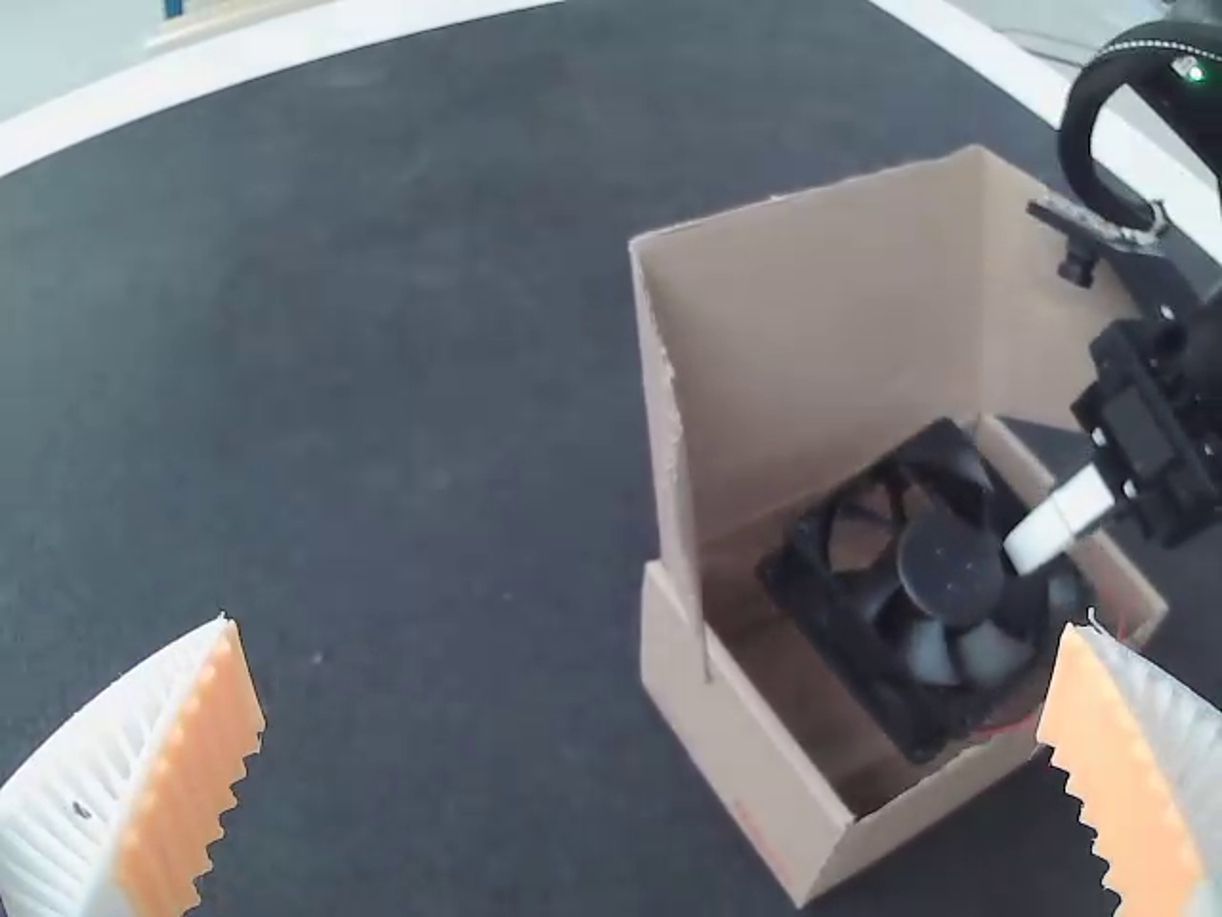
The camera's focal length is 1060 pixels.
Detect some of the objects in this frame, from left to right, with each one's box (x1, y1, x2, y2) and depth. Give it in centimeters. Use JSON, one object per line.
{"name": "cardboard box", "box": [630, 149, 1165, 904], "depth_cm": 37.2}
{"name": "black computer fan", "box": [760, 420, 1088, 760], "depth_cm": 34.6}

